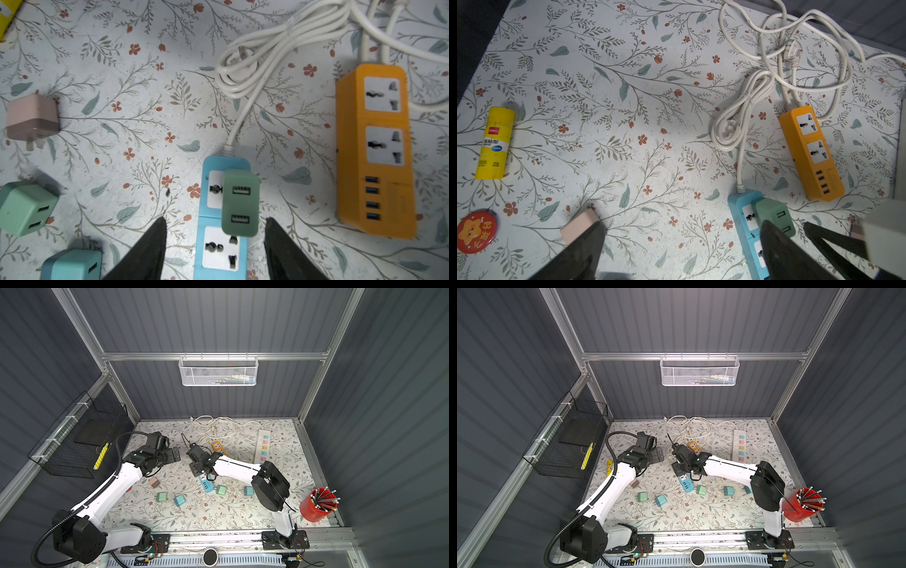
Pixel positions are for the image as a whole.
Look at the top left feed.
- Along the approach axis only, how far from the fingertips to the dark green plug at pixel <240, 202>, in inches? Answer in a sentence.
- The forward offset of the dark green plug at pixel <240, 202> from the gripper's fingertips along the gripper's axis is 0.7 in.
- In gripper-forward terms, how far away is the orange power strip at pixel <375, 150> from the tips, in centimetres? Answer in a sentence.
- The approach-axis offset between the TCP and the orange power strip at pixel <375, 150> is 6.7 cm.
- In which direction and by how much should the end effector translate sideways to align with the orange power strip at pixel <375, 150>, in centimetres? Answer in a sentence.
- To line the gripper up with the orange power strip at pixel <375, 150>, it needs to move 15.7 cm right.
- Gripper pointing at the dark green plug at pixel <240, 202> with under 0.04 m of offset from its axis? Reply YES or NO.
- YES
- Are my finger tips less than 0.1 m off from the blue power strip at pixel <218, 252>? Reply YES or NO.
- YES
